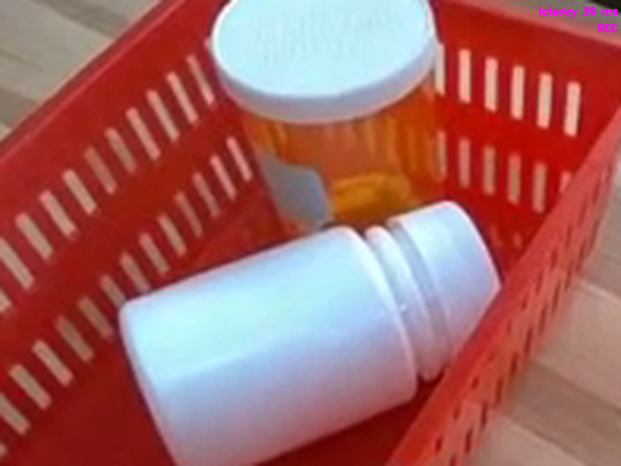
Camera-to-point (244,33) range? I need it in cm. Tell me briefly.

Maybe 22.1cm.

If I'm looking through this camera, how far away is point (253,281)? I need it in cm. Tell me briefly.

It's roughly 21.1cm from the lens.

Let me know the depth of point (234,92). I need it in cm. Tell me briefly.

That's 21.4cm.

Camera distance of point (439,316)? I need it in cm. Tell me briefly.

20.7cm from the camera.

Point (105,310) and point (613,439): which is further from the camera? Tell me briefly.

Point (105,310) lies farther out.

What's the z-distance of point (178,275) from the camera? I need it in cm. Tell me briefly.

26.6cm or so.

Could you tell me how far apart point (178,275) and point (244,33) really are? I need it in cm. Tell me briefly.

The distance is about 7.1cm.

